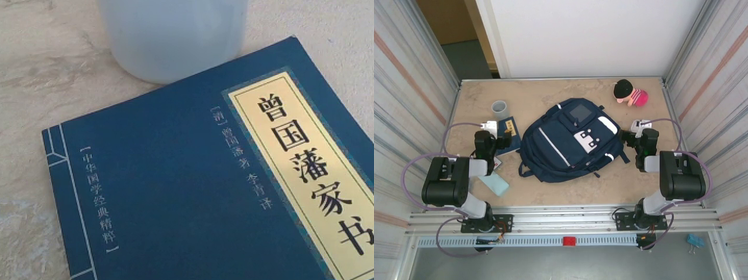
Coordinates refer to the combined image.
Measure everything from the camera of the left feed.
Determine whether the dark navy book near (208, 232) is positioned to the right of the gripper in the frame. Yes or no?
Yes

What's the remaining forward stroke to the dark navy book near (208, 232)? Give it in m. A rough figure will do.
0.05 m

